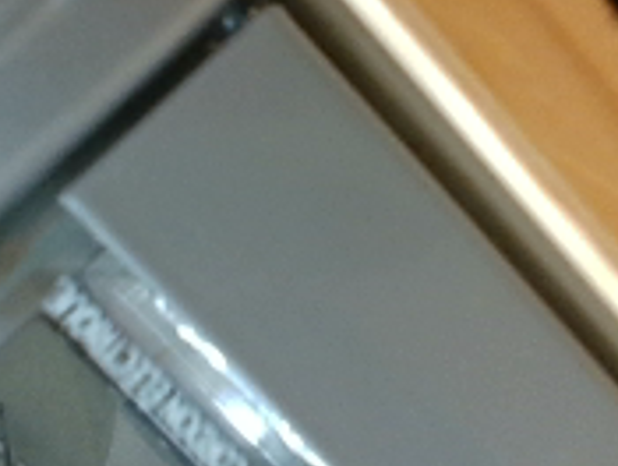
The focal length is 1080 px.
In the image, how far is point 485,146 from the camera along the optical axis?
0.09 m

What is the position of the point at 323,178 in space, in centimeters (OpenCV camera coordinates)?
(0.1, -0.4, 8.7)

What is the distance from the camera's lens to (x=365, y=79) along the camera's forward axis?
9.0 centimetres

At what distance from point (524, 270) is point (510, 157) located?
0.01m

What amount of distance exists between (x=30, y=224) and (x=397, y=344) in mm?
31

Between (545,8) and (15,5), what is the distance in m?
0.04

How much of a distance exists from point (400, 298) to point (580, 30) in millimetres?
27

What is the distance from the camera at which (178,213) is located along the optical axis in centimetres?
8.4

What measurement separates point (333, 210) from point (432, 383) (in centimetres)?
1.7

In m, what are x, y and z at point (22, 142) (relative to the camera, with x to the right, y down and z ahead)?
(-0.021, -0.007, 0.080)

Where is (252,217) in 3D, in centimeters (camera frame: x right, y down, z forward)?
(-0.4, -0.1, 8.5)

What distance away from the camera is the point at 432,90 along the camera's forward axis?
88 millimetres

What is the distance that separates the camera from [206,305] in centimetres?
8.5

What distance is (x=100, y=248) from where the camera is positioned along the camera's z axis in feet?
0.27

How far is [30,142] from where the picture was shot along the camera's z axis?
8.0 cm

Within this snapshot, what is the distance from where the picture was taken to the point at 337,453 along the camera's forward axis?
88 mm

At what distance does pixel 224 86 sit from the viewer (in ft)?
0.28
